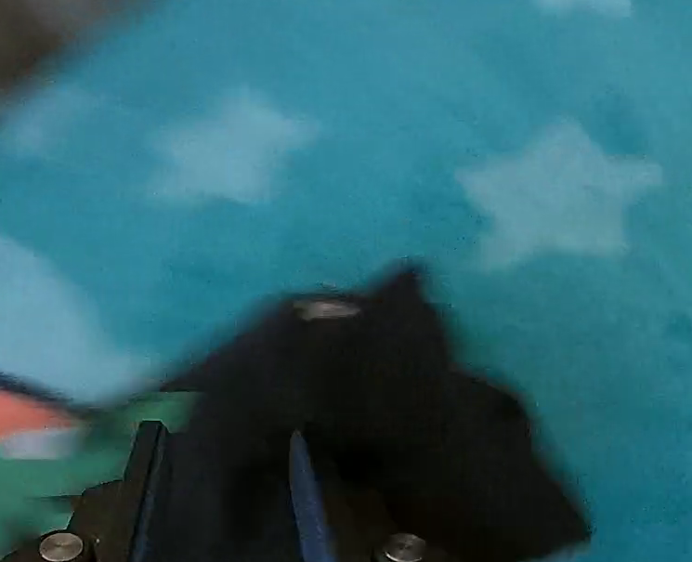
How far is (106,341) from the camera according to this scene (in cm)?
20.6

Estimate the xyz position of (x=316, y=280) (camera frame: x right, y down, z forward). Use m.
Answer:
(-0.010, 0.000, 0.190)

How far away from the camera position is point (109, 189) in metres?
0.233

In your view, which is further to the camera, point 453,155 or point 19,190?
point 19,190

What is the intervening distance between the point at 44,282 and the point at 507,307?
0.190 meters

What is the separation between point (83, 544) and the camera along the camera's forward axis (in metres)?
0.071

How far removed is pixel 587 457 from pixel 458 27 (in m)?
0.166

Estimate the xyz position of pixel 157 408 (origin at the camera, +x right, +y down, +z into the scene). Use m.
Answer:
(-0.060, 0.042, 0.174)

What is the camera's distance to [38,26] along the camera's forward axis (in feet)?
0.878

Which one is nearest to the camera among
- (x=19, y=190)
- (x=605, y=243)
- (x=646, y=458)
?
(x=646, y=458)

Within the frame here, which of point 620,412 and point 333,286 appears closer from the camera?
point 620,412

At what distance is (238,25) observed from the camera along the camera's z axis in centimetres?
24.9

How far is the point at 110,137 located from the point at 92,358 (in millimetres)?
107

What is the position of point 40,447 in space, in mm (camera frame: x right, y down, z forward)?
(-110, 62, 182)

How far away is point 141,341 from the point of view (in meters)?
0.201

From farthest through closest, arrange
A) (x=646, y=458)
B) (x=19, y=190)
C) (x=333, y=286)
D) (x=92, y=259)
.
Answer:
(x=19, y=190), (x=92, y=259), (x=333, y=286), (x=646, y=458)

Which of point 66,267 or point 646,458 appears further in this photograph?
point 66,267

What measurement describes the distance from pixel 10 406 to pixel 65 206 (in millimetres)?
95

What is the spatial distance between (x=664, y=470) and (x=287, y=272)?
0.138 m

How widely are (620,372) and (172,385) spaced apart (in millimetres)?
141

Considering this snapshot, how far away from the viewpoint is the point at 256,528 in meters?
0.142

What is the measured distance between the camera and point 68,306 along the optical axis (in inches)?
8.57

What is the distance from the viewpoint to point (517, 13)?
20.9 centimetres
